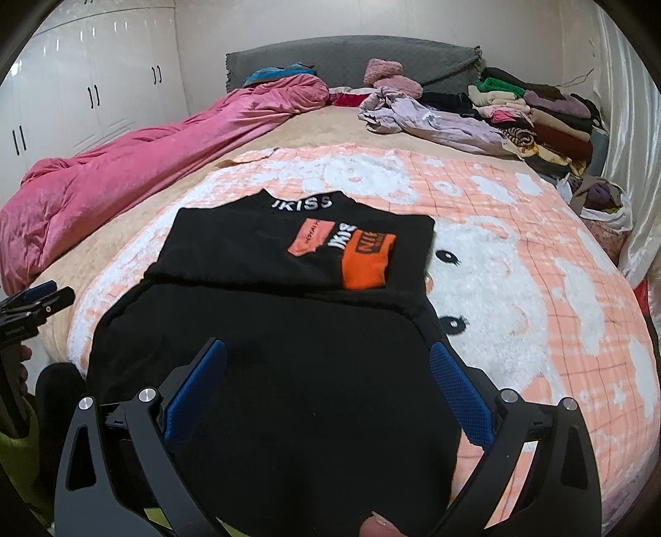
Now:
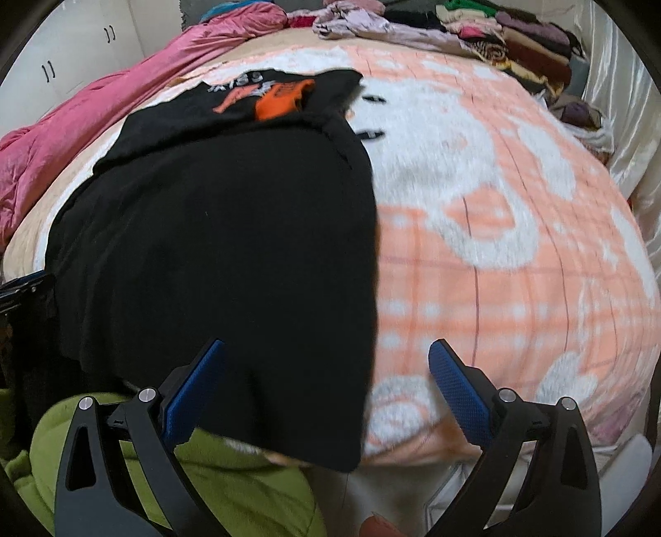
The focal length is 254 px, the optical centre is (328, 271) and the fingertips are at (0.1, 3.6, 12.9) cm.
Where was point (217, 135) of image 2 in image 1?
[298, 297]
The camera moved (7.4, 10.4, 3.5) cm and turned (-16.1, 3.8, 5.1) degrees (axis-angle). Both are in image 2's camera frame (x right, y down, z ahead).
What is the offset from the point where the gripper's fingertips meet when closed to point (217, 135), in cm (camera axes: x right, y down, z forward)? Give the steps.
Match in image 1: (298, 297)
Lens distortion: too large to triangulate
Estimated depth ≈ 23.1 cm
Right of the camera ≈ -12.2 cm
Down from the camera ≈ -15.0 cm
Offset = (right, down, depth) - fingertips = (-12.2, -15.0, 23.1) - (0.1, 3.6, 12.9) = (-12.3, -18.6, 10.2) cm
Would closing now pinch that exact spot? no
